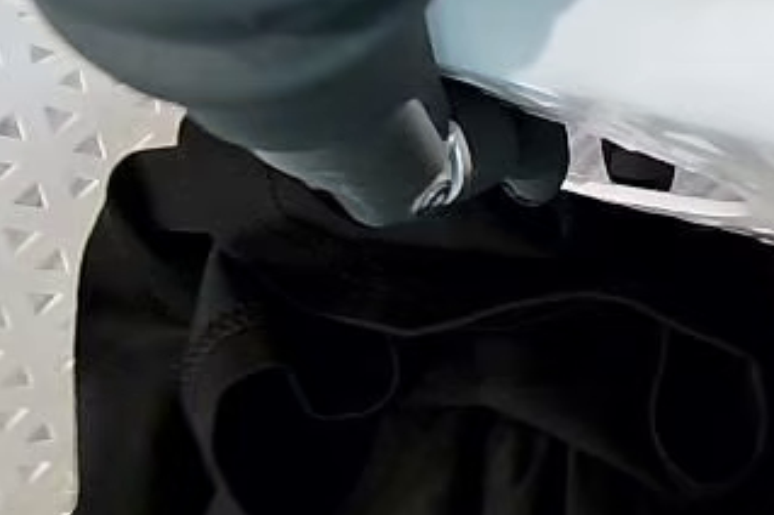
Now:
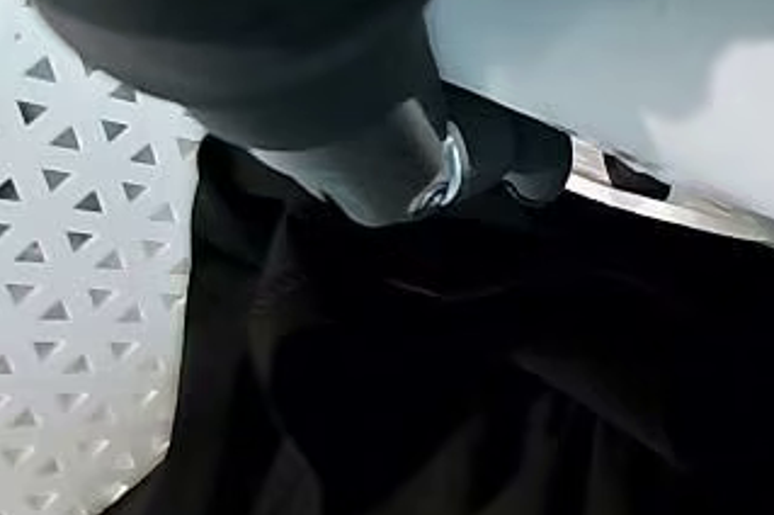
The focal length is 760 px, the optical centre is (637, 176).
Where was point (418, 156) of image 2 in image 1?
on the gripper
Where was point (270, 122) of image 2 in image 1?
on the gripper
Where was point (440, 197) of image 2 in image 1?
on the gripper
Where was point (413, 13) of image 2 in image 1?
on the gripper
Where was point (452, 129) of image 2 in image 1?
on the gripper
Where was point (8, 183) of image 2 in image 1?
out of view
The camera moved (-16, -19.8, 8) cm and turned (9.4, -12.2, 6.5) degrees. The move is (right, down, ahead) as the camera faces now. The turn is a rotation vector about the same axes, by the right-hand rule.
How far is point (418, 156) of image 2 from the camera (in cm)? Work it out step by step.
In image 1: it moves with the camera, so can't triangulate
Estimated depth ≈ 9.7 cm
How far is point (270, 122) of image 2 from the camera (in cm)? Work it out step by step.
In image 1: it moves with the camera, so can't triangulate
Estimated depth ≈ 7.4 cm
